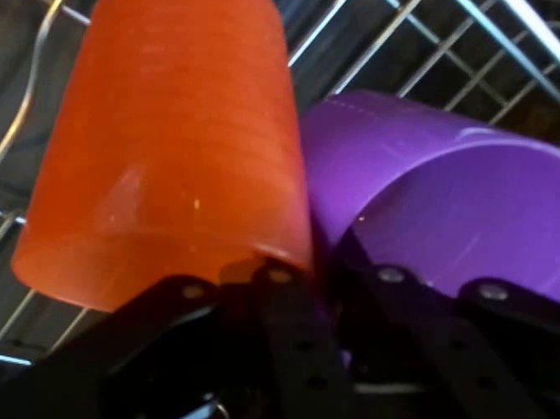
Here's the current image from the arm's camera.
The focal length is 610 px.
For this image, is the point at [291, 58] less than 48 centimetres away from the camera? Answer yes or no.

Yes

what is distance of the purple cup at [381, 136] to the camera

17.4 centimetres

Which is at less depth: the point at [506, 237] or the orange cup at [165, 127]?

The orange cup at [165, 127]

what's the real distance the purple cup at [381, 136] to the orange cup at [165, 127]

6.3 centimetres

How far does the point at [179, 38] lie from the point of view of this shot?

16.0 centimetres

